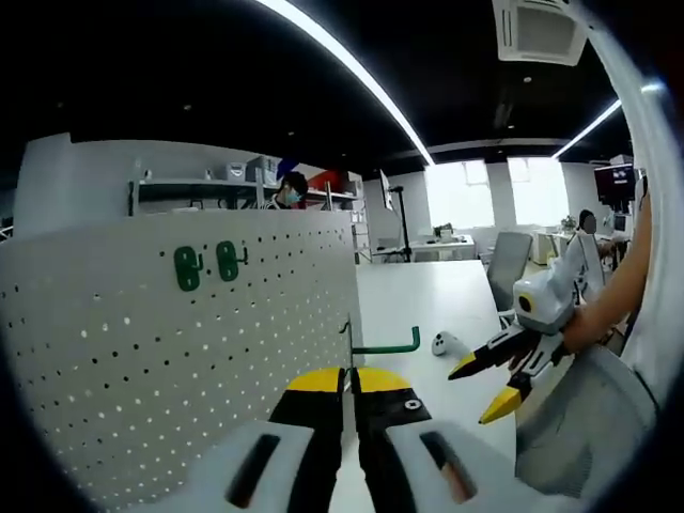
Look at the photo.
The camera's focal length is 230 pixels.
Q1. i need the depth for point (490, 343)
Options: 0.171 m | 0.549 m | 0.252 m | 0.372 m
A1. 0.252 m

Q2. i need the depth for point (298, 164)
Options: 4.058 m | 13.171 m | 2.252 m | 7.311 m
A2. 4.058 m

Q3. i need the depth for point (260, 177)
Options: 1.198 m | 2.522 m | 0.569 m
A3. 2.522 m

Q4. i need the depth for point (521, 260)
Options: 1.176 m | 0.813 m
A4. 0.813 m

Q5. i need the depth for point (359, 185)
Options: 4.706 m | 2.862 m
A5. 4.706 m

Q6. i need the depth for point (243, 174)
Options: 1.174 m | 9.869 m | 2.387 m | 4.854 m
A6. 2.387 m

